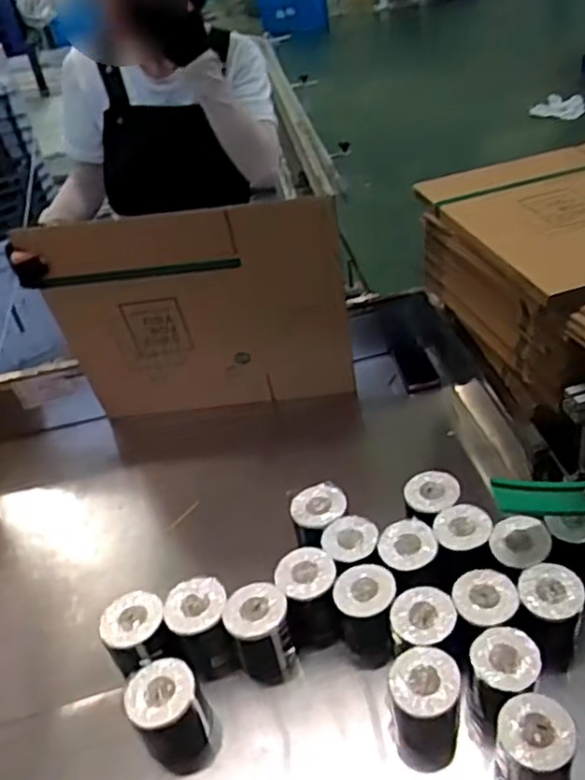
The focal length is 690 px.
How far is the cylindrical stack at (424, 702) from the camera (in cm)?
99.0
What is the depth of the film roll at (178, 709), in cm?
98.8
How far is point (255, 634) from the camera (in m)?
1.030
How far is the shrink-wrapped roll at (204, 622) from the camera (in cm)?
108.8
